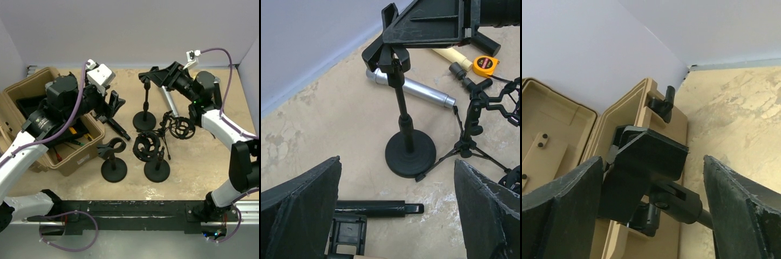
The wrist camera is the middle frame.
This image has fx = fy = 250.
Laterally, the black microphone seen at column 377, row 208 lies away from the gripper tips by 53 mm to the left.
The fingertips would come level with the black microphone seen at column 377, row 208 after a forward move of 106 mm.
